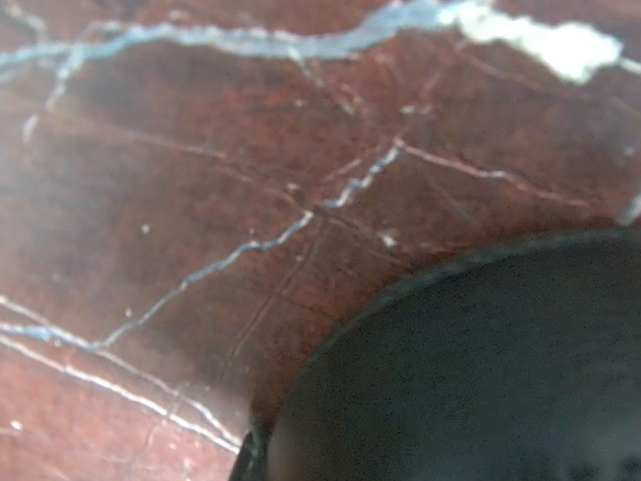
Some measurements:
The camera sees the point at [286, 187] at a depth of 67 mm.
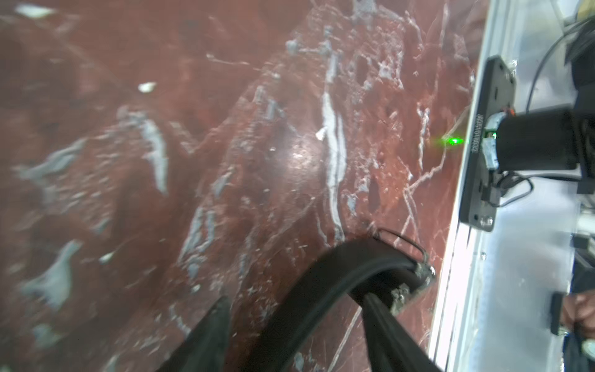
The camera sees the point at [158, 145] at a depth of 102 mm.
